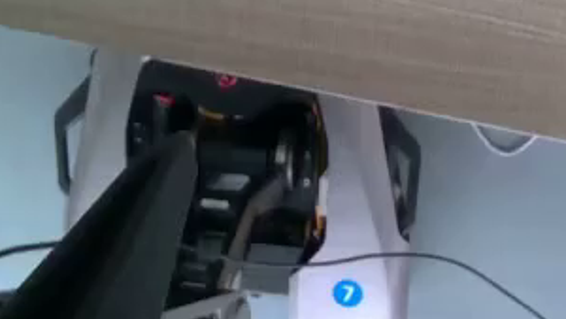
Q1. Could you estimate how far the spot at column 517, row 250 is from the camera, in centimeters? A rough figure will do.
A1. About 115 centimeters from the camera.

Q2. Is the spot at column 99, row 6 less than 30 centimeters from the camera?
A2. no

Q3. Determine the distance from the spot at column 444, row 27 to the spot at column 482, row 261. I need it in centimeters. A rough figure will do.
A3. Roughly 90 centimeters.

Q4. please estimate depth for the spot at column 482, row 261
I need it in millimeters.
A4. Somewhere near 1171 millimeters.

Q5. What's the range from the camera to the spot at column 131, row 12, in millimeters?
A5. Around 410 millimeters.

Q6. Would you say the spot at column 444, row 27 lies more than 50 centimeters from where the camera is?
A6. no

